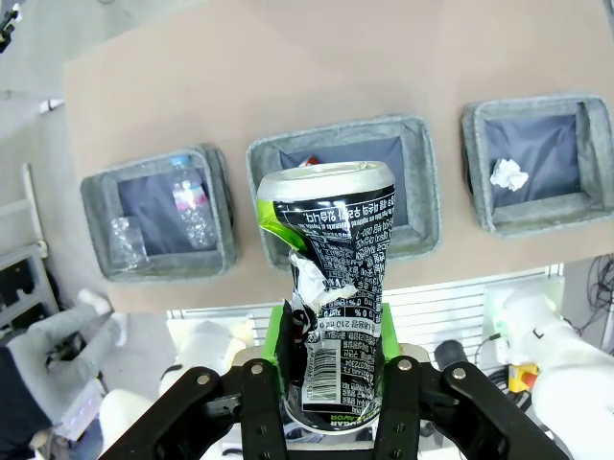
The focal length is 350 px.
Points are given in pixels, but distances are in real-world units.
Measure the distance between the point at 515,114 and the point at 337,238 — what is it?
22.31 inches

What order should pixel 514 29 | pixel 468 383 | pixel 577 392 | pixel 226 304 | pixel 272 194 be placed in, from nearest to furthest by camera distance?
pixel 468 383, pixel 272 194, pixel 577 392, pixel 514 29, pixel 226 304

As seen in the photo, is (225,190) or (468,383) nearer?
(468,383)

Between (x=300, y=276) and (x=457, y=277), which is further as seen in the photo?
(x=457, y=277)

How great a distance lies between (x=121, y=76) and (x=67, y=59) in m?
1.443

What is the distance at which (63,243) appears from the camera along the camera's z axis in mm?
1691

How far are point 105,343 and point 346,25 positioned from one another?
174.8cm

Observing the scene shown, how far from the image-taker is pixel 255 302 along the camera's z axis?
0.678m

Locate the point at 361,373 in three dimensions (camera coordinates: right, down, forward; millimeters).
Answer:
(19, 53, 125)

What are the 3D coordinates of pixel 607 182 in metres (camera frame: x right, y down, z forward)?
(0.544, -0.097, 0.465)

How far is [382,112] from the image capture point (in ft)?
1.819

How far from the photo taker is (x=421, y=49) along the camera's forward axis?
51.6cm

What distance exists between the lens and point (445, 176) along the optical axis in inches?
22.55

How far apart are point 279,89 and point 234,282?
14.71 inches

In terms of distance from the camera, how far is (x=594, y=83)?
1.574ft

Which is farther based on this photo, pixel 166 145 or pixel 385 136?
pixel 166 145

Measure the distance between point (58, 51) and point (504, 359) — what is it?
2.490 meters

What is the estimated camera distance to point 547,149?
20.86 inches

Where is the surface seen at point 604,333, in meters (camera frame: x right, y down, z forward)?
(1.829, 0.616, 1.539)

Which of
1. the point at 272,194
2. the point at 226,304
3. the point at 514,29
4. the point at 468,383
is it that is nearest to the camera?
the point at 468,383

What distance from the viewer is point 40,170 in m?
1.586

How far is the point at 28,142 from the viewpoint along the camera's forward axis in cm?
155.2

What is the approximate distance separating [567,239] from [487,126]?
298 millimetres
